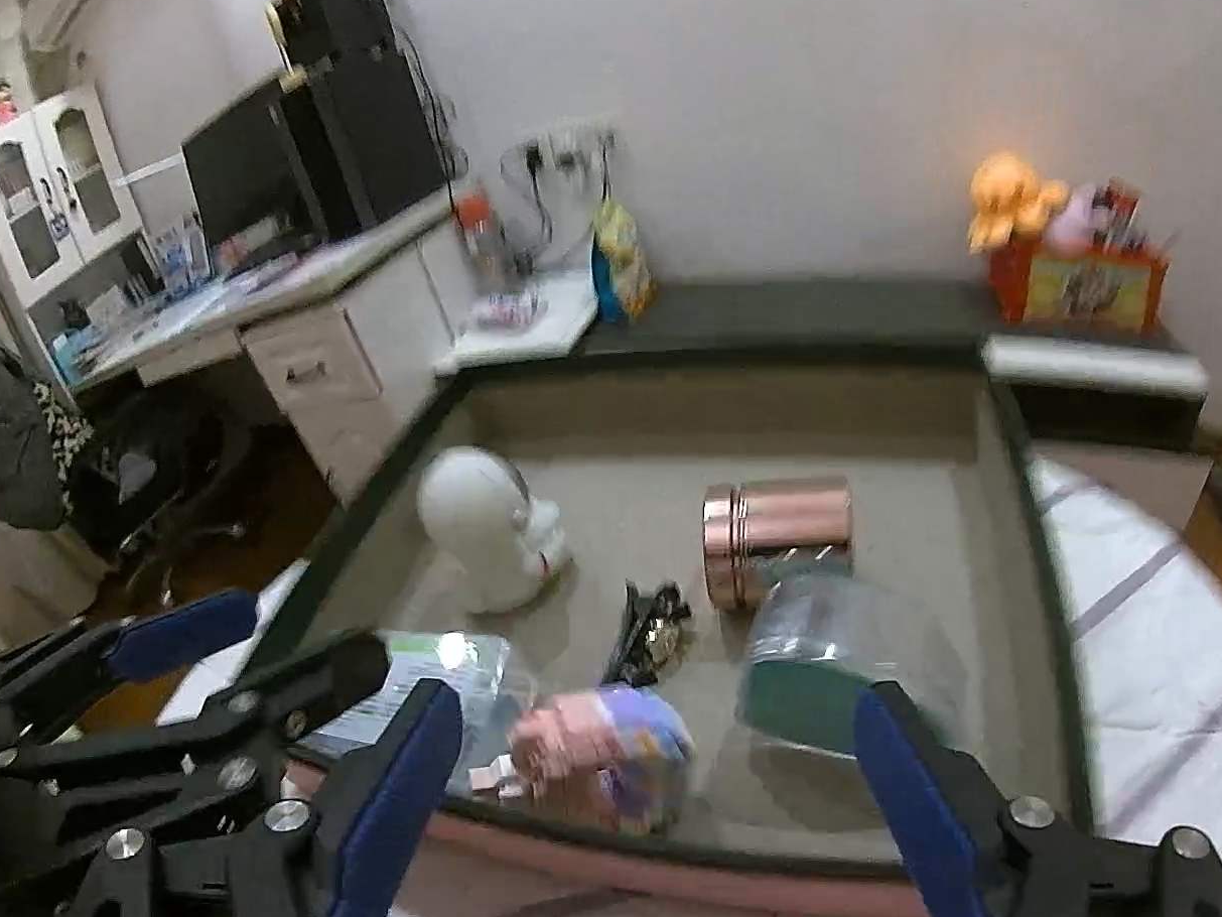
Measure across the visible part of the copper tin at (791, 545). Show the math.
Actual span ≈ 4.9 cm
Endpoints: (702, 550), (851, 543)
Apparent span = √((851 - 702)² + (550 - 543)²) = 149 px
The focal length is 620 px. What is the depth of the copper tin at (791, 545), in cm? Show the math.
Depth = focal length × actual span / apparent span = 620 × 4.9 / 149 = 20.4 cm
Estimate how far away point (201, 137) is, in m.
1.02
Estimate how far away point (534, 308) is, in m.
1.15
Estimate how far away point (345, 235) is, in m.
0.99
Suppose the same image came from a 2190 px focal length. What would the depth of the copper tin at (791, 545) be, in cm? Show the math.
Depth = focal length × actual span / apparent span = 2190 × 4.9 / 149 = 72.0 cm
